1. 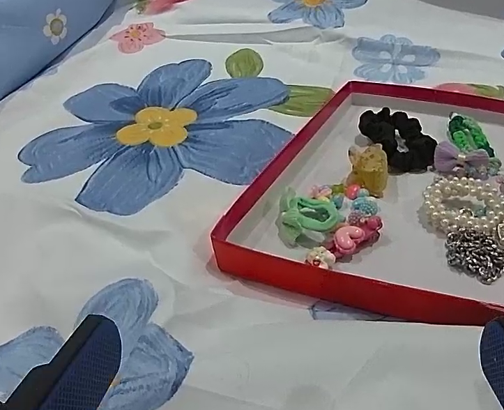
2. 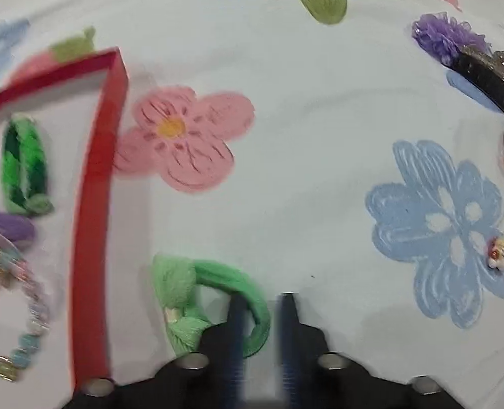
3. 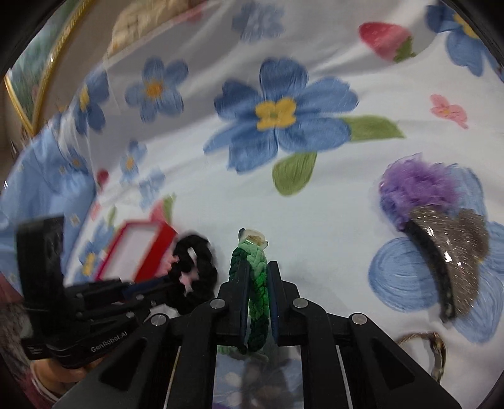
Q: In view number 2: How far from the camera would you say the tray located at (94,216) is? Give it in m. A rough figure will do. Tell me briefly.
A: 0.12 m.
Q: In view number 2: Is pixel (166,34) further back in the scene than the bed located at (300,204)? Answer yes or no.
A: Yes
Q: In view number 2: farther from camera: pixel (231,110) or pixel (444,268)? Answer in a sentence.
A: Pixel (231,110) is deeper.
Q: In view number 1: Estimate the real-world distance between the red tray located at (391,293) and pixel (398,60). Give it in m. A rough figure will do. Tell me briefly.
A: Estimated: 0.39 m.
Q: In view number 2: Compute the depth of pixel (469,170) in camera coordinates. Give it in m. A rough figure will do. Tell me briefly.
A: Looks like 0.16 m.
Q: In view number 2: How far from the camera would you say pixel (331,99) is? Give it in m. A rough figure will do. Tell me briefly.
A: 0.18 m from the camera.
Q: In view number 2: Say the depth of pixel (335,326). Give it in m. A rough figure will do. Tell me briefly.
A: Somewhere near 0.12 m.
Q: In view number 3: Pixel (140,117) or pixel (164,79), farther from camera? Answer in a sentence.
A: My answer is pixel (140,117).
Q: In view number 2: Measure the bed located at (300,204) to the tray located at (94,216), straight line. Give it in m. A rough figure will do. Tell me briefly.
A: Estimated: 0.09 m.
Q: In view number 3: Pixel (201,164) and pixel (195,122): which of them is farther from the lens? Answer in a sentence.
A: I think pixel (195,122).
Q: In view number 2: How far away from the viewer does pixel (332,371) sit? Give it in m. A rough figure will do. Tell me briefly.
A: Approximately 0.07 m.
